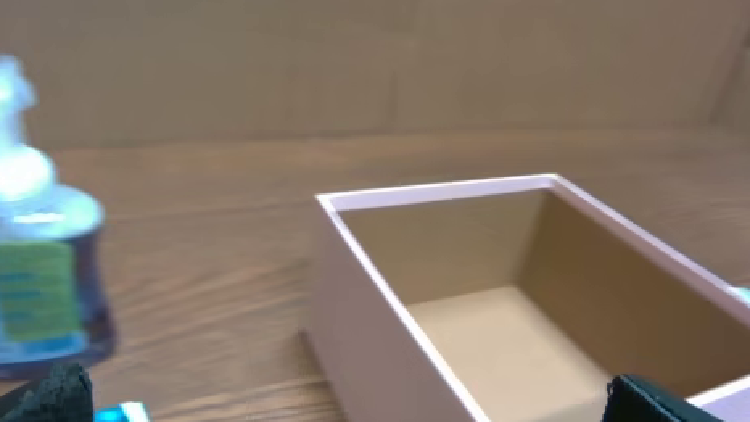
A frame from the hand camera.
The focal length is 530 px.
Compute the distance along the gripper's forward axis from the finger tips to the bottle.
0.144 metres.
Does the bottle lie left or right of the jaws?
Left.
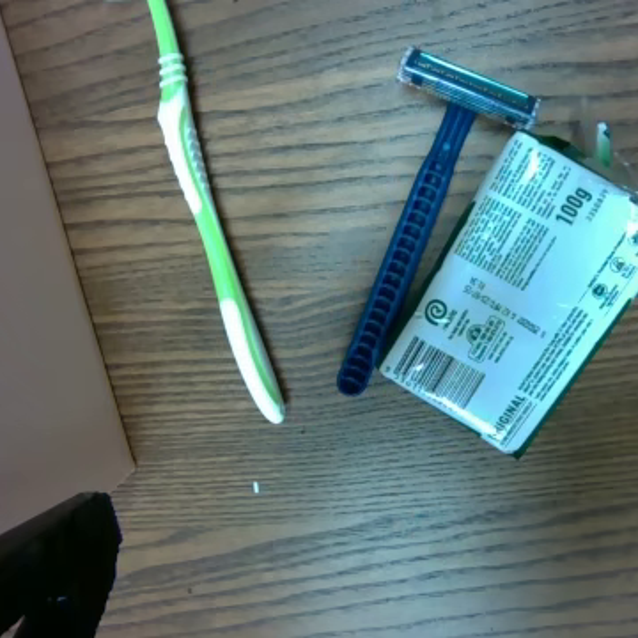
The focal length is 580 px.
Compute the distance along the gripper's forward axis from the finger tips to the blue razor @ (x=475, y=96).
0.112 metres.
Does the blue razor lie left or right of the jaws?
Right.
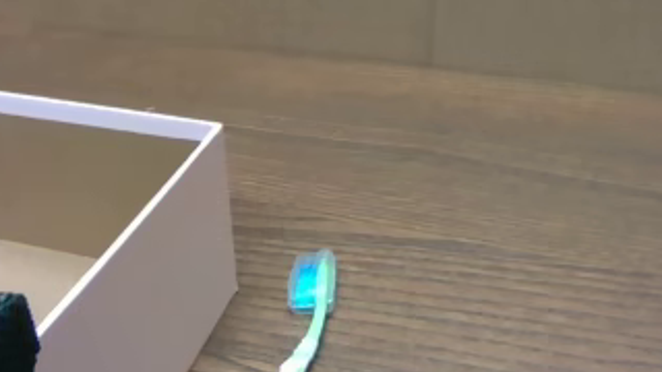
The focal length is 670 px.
Compute the distance along the gripper's forward axis from the finger tips to the toothbrush @ (x=315, y=265).
0.233 metres.
Does the toothbrush @ (x=315, y=265) lie left or right of the jaws?
Left.
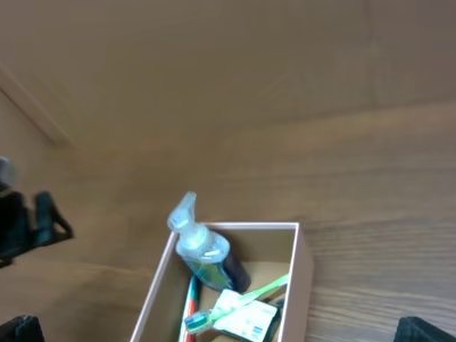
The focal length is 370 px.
Compute the distance along the gripper's forward axis from the finger tips to the toothbrush.
0.315 metres.
Does the bottle lie left or right of the jaws?
Left.
